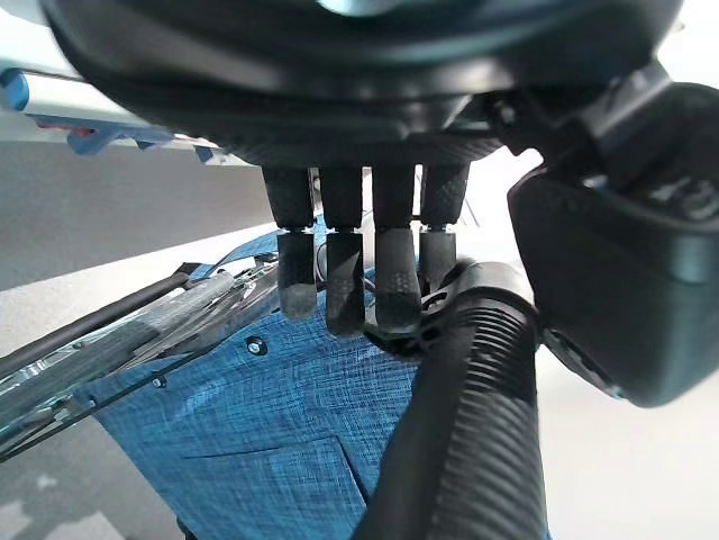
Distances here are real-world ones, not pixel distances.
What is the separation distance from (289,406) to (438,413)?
206mm

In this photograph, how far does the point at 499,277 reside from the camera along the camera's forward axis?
0.11 meters

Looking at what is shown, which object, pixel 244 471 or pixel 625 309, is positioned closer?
pixel 625 309

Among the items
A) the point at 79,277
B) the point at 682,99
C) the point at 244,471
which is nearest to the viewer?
the point at 682,99

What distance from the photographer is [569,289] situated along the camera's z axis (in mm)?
75

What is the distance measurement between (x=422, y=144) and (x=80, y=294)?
74.9 centimetres

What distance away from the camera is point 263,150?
79mm

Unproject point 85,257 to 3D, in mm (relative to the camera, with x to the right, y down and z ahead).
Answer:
(-536, -46, 640)

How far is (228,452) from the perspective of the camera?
0.29 metres

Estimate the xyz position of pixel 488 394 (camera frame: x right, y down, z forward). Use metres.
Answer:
(0.022, 0.022, 0.066)

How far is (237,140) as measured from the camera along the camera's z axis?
0.07m

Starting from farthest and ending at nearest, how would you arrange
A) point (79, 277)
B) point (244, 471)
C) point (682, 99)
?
point (79, 277), point (244, 471), point (682, 99)

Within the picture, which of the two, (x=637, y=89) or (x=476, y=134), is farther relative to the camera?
(x=476, y=134)

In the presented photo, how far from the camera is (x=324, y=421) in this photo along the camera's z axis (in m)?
0.24

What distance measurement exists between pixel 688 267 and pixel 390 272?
0.08 m

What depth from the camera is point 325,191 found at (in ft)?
0.41

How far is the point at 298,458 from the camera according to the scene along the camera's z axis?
25.5cm

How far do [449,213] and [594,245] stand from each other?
2.92 inches

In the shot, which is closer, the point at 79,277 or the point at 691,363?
the point at 691,363

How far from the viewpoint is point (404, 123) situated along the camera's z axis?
6.5 centimetres

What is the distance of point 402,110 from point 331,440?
0.23m

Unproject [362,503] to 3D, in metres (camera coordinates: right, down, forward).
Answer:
(-0.008, 0.149, 0.232)
